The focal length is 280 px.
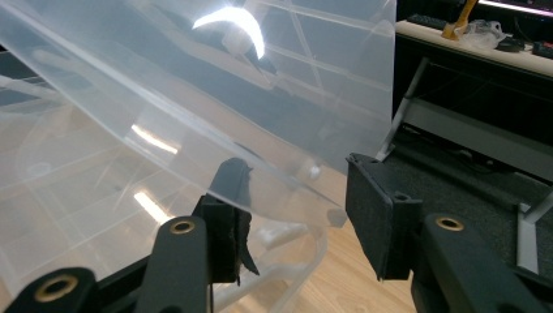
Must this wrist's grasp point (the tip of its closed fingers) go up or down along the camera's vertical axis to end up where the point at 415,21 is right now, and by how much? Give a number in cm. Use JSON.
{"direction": "up", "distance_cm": 57.0}

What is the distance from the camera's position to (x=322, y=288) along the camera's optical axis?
285 mm

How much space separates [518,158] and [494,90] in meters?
0.377

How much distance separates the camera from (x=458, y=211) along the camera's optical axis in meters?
1.370

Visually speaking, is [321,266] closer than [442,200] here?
Yes

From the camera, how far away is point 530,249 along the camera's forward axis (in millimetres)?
1194

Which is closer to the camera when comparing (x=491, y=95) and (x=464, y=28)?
(x=464, y=28)

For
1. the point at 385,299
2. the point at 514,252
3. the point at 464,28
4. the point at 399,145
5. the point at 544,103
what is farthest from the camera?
the point at 399,145

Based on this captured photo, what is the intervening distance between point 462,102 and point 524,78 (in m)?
0.805

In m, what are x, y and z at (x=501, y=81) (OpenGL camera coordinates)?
(0.639, 0.212, -0.797)

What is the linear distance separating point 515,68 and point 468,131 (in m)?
0.653

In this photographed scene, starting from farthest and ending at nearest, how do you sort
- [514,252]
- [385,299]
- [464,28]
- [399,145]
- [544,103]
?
[399,145]
[544,103]
[514,252]
[464,28]
[385,299]

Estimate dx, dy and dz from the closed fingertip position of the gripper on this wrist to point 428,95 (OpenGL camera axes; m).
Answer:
(0.829, 0.339, -1.438)

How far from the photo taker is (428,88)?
60.81 inches

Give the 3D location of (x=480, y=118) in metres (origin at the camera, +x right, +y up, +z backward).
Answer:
(1.104, 0.207, -1.519)

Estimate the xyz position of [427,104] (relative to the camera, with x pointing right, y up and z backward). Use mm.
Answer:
(774, 263, -1445)

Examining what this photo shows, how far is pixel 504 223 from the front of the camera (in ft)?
4.410

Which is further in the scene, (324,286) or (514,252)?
(514,252)

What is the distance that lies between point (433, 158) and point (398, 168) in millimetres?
305

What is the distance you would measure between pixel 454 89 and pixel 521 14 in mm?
451

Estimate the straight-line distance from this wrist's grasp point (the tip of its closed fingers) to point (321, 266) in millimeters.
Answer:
227

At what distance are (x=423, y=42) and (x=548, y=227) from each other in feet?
3.949

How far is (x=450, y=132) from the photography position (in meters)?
1.420

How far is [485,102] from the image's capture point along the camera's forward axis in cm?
147.3

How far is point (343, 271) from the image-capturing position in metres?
0.305

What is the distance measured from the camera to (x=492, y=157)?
1.353m
